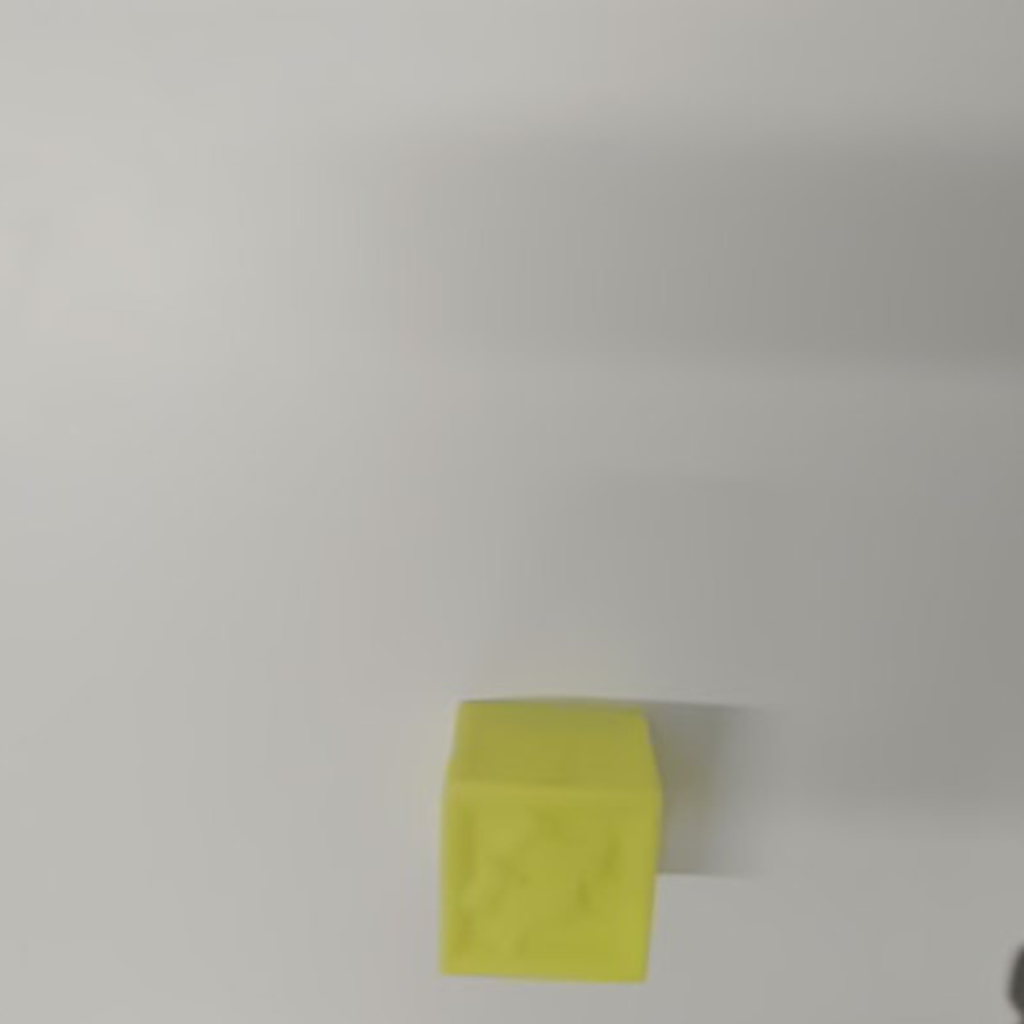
Could a parallel gripper set to 20 mm close around the small yellow cube at 554,787? no
Roughly how long would you say the small yellow cube at 554,787 is (mm)? Tell me briefly. It measures roughly 76 mm.
Please tell me the depth of the small yellow cube at 554,787 as seen from the camera. Measure in mm. Tell me briefly. Approximately 327 mm.
